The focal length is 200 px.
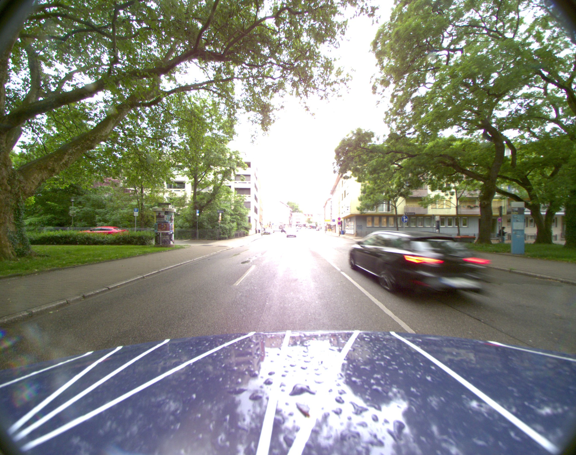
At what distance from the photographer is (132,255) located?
10302 millimetres

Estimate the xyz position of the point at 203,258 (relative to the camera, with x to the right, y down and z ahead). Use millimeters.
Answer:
(-4733, 1607, 11206)

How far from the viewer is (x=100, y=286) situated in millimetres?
5814

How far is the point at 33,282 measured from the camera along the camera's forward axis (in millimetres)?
5846

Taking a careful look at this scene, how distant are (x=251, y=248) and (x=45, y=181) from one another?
11.7m

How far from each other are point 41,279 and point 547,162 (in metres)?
26.5

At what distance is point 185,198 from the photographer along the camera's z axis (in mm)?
33721

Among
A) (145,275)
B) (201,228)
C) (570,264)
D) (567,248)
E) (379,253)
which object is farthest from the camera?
(201,228)

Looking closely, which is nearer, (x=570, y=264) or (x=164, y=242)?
(x=570, y=264)

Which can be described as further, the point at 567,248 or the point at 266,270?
the point at 567,248

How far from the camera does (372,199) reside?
23.5 metres

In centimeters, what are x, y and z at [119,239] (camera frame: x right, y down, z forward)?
(-1358, 76, 1618)

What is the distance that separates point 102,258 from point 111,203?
24.6 metres

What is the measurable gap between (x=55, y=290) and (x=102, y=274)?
1.82m

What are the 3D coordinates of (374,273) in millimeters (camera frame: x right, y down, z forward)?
(2294, 1165, 5450)

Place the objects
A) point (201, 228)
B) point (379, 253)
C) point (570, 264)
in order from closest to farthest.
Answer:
point (379, 253)
point (570, 264)
point (201, 228)

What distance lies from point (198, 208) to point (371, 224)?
2719cm

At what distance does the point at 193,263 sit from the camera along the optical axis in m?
9.98

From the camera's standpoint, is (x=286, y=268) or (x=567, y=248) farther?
(x=567, y=248)

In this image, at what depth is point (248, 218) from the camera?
40.5m

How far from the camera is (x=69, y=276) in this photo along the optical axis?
6.72m

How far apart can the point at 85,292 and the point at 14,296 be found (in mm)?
1305

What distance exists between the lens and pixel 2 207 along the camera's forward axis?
6802 millimetres
